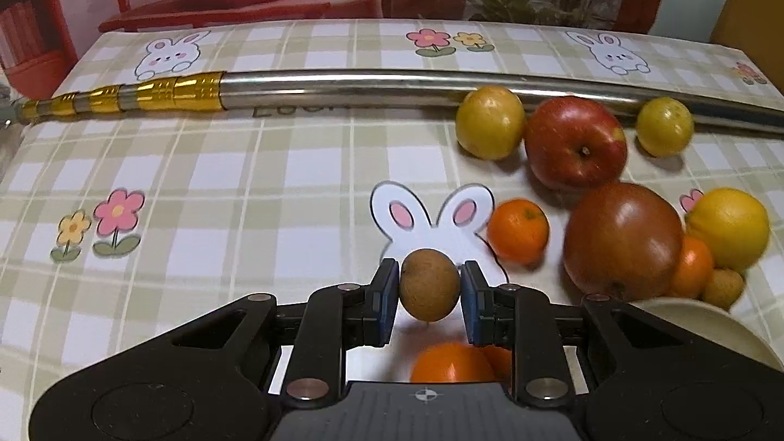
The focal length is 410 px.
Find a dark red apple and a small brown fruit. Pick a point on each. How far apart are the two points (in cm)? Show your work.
Dark red apple: at (573, 140), depth ≈ 21.8 cm
Small brown fruit: at (428, 284), depth ≈ 13.3 cm
Offset across the image ≈ 9.9 cm
Depth offset = 21.8 - 13.3 = 8.5 cm
Total distance = sqrt(offset across the image^2 + depth offset^2) = sqrt(9.9^2 + 8.5^2) = 13.0 cm
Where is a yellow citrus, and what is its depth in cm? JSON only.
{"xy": [728, 228], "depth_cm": 18.4}
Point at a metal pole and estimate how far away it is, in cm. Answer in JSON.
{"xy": [381, 86], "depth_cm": 27.9}
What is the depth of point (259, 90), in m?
0.27
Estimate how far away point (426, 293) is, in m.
0.13
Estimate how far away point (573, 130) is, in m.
0.22
